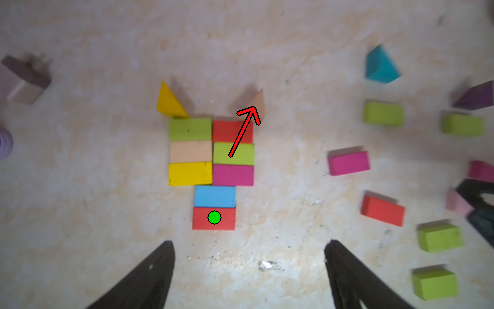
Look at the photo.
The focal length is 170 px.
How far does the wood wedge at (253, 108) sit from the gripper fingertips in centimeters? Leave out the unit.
18.7
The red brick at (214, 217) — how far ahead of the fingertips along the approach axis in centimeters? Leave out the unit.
11.9
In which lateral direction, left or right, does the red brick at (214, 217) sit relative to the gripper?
left
